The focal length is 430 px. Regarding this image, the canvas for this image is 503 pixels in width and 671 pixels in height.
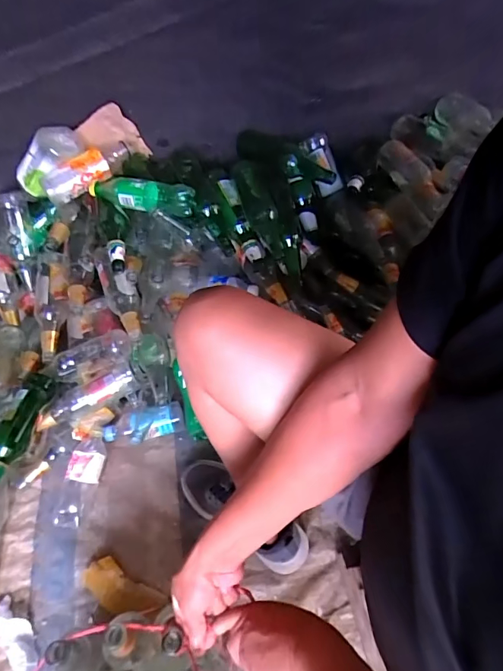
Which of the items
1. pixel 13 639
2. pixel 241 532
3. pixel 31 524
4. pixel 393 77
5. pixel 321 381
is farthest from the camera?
pixel 393 77

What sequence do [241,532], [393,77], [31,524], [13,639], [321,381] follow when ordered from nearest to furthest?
[321,381], [241,532], [13,639], [31,524], [393,77]

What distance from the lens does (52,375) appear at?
3.008 ft

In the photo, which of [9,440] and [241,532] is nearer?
[241,532]

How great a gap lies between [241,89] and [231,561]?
2.892 ft

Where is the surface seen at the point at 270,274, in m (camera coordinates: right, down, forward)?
(0.041, -0.136, 0.951)

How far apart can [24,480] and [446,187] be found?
1091 mm

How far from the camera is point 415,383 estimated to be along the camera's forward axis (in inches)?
12.83

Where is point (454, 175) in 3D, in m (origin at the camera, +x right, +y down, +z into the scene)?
(0.452, -0.355, 0.953)

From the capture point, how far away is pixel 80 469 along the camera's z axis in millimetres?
866

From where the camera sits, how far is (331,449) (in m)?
0.407

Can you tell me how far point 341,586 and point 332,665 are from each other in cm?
37.4

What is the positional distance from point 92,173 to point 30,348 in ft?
1.347

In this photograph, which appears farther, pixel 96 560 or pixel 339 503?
pixel 96 560

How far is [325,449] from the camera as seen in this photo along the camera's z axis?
16.11 inches

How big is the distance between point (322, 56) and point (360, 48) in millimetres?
98

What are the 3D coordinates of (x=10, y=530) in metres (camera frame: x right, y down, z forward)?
(-0.478, 0.386, 0.849)

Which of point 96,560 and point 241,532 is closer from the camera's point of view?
point 241,532

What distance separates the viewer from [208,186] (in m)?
0.919

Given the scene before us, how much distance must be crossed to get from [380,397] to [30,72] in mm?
893

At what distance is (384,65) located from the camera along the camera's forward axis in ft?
3.060

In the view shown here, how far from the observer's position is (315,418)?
412mm

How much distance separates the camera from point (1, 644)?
0.736 meters
